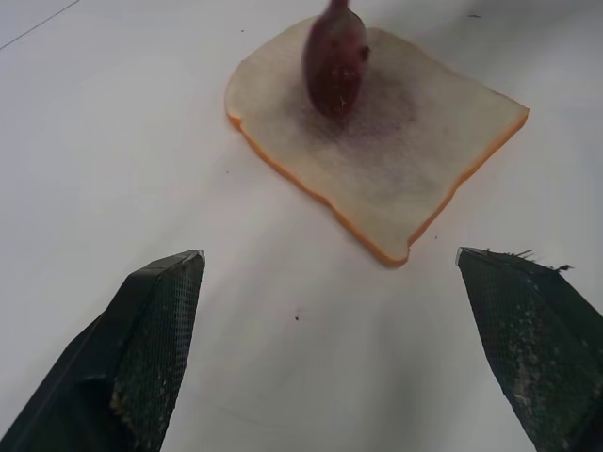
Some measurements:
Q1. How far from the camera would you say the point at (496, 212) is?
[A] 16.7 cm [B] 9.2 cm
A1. [A] 16.7 cm

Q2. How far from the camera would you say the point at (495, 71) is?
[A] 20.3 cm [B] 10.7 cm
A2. [A] 20.3 cm

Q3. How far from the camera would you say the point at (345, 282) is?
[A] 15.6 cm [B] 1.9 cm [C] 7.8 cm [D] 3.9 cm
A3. [A] 15.6 cm

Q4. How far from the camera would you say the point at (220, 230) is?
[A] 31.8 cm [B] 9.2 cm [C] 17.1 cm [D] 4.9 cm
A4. [C] 17.1 cm

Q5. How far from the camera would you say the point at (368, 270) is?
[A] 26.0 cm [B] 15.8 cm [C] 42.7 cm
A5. [B] 15.8 cm

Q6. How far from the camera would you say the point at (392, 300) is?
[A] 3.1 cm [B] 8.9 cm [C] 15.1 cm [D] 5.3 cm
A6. [C] 15.1 cm

